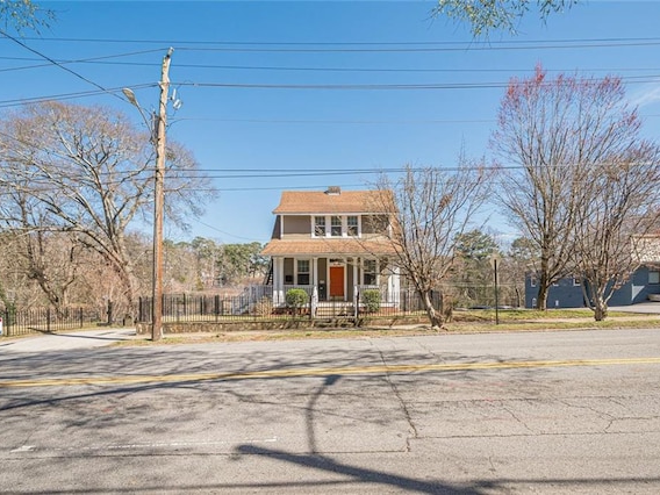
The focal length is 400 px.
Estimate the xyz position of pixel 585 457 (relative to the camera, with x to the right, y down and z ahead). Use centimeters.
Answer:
(251, 207, 386)

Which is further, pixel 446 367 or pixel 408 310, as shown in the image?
pixel 408 310

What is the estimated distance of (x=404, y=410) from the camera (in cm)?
537

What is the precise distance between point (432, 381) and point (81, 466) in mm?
5046

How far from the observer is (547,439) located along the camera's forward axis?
429cm

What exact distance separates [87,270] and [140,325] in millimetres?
15646

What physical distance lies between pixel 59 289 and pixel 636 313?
37315 millimetres

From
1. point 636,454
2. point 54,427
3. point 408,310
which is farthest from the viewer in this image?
point 408,310

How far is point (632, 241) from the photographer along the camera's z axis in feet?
51.9

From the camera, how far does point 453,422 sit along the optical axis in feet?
16.0

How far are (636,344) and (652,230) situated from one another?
9654mm

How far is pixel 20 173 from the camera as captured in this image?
20.5m

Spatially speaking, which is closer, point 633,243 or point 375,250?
point 633,243

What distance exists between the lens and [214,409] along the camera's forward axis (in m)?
5.69

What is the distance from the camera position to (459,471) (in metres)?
3.67

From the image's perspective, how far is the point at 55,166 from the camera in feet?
76.5

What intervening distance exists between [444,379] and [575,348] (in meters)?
4.96

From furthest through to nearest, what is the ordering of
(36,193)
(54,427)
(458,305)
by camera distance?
(458,305), (36,193), (54,427)

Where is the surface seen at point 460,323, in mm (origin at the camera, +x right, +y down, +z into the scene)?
(5640, 3283, 17042)

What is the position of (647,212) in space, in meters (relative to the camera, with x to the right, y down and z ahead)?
(12.77, -1.42, 15.67)

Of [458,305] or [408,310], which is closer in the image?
[408,310]

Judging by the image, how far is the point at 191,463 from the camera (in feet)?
13.3

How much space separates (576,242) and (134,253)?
29.0 metres
